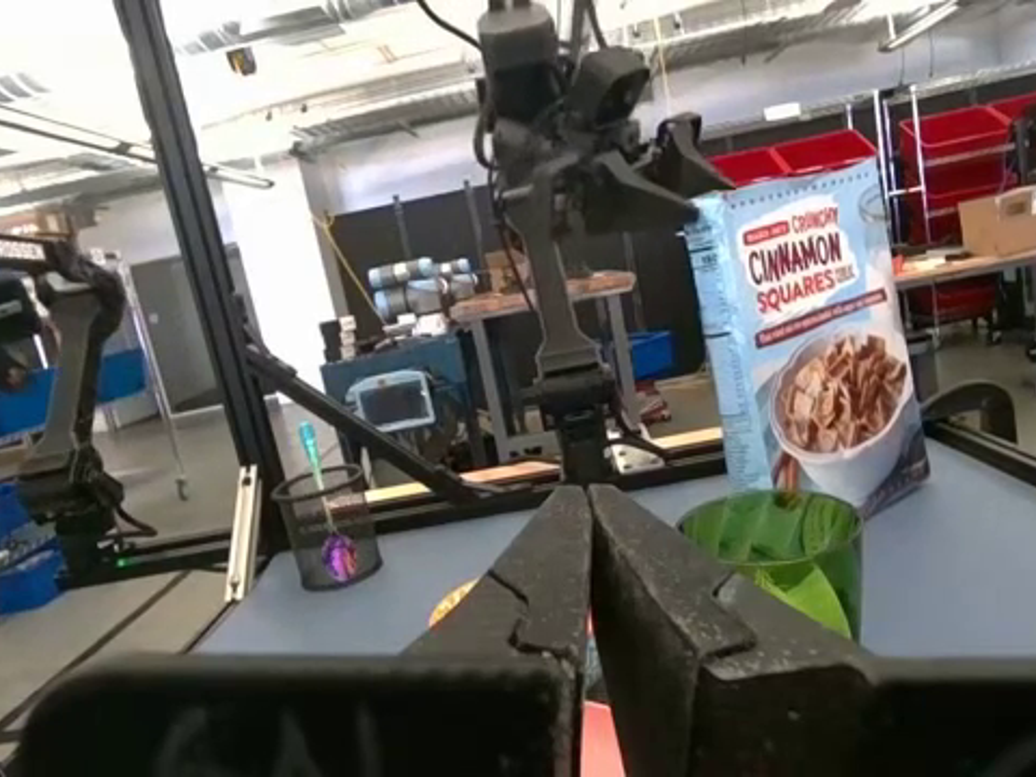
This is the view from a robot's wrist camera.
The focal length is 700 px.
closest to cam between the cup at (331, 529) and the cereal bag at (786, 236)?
The cereal bag.
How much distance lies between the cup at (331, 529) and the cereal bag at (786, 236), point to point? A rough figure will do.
47 cm.
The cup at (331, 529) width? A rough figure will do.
8 cm.
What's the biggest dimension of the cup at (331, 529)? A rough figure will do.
11 cm.
